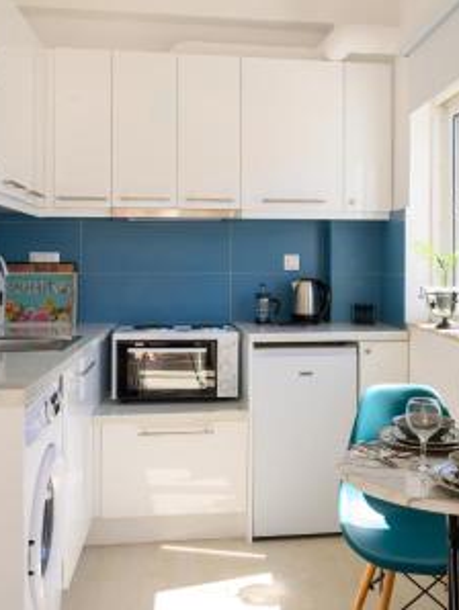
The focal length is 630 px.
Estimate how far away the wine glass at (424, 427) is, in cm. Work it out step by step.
Endpoints: (408, 401), (426, 469)
Physical span: about 16.3 cm
Span in pixels = sqrt((426 - 408)^2 + (469 - 401)^2) = 70 px
Distance = focal length * physical span / span in pixels = 630 * 16.3 / 70 = 146.7 cm
